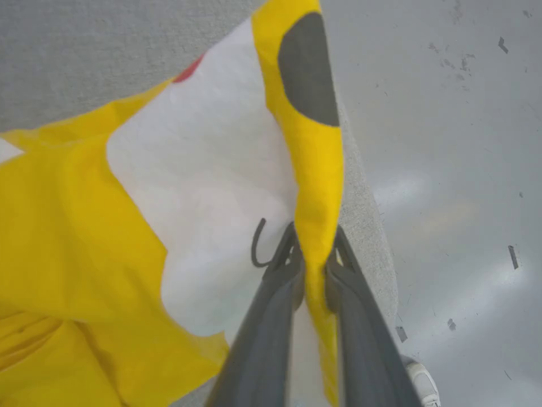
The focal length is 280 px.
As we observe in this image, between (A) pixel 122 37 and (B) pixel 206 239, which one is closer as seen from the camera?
(B) pixel 206 239

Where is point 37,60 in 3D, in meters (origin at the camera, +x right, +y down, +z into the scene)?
(-0.126, -0.077, 0.158)

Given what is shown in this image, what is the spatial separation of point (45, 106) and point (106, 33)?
0.056 metres

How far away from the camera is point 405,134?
1.112ft

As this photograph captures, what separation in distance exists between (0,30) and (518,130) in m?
0.737

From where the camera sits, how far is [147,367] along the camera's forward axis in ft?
0.472

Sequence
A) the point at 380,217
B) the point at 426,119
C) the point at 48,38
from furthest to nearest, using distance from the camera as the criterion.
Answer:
the point at 426,119, the point at 380,217, the point at 48,38

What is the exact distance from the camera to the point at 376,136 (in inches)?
12.70

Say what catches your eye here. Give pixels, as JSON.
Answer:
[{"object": "garment", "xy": [55, 226]}]

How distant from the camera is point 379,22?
0.439 meters

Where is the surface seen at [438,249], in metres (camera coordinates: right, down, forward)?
(0.206, 0.056, 0.321)

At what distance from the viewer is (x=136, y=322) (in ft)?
0.404

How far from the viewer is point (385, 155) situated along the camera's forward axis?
1.029ft

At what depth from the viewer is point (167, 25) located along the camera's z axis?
184mm

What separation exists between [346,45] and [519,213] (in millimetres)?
457

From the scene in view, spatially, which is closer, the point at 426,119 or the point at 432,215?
the point at 432,215

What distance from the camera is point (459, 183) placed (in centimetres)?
35.7
